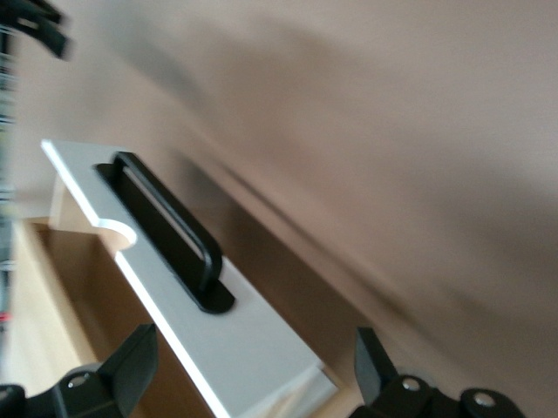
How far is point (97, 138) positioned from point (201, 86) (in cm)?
36.5

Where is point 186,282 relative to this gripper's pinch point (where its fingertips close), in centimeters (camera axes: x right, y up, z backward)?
(-5.6, 0.9, -7.4)

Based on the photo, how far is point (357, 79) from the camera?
31.3 centimetres

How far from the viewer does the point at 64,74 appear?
80.9 cm

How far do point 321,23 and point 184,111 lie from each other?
246 millimetres

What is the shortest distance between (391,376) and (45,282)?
0.322 meters

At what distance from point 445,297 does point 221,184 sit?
0.298 meters

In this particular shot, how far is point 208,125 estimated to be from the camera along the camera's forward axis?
0.461 metres

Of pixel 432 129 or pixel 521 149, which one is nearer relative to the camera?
pixel 521 149

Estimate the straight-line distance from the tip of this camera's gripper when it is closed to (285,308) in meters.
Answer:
0.230

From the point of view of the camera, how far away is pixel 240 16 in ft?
1.341

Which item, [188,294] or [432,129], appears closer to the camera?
[188,294]

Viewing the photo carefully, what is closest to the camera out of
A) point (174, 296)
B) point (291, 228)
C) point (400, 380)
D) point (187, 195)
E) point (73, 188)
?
point (400, 380)

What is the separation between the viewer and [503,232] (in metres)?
0.243

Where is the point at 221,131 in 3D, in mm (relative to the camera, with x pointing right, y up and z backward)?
(-78, 103, -444)

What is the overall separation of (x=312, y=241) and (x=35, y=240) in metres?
0.295

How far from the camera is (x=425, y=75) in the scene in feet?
0.893

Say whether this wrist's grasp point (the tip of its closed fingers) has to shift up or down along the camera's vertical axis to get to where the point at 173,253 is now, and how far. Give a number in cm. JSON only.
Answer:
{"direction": "up", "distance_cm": 2.7}

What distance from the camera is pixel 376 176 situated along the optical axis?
0.305 m

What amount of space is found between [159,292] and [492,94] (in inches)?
10.74

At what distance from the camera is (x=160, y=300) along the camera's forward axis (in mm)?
220

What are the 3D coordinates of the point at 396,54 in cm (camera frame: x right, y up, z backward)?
(9.9, 13.4, -28.7)

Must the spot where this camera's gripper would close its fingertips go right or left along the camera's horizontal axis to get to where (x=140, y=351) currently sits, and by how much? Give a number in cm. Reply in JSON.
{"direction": "left", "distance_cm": 4.4}

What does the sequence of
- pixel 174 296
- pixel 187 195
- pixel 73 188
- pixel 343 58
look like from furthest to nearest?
pixel 187 195 > pixel 343 58 > pixel 73 188 > pixel 174 296

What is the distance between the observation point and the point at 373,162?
306 mm

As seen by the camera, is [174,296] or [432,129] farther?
[432,129]

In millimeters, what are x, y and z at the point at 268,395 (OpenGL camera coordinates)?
(-7, -106, -192)
